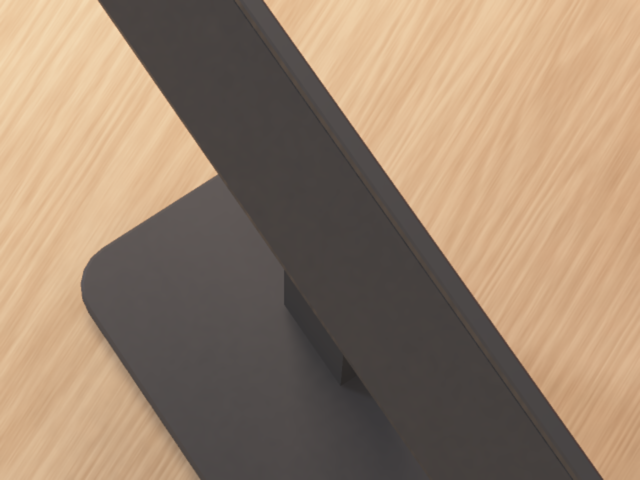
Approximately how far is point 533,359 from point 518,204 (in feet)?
0.29

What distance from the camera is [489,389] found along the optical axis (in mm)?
1112

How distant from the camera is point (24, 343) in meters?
1.54

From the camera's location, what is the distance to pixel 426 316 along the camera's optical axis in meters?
1.14

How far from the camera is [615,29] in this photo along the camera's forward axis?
5.237ft

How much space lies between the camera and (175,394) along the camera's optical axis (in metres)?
1.53

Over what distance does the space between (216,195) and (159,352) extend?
0.09 metres

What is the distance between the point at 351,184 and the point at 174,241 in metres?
0.44

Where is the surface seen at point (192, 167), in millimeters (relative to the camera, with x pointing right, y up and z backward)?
(-71, 40, -1571)

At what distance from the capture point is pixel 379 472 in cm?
151.6

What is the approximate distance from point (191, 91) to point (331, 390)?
25.1cm

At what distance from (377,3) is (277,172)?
0.36 m

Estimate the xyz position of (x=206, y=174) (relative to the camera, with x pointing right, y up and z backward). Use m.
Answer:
(-0.063, 0.036, -1.570)

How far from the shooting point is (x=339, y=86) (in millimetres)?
1585

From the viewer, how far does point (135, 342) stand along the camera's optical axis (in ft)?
5.03

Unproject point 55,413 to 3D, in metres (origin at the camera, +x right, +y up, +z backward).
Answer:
(-0.143, -0.094, -1.532)

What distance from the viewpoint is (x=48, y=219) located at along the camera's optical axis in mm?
1562

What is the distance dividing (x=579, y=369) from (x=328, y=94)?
47.9 cm
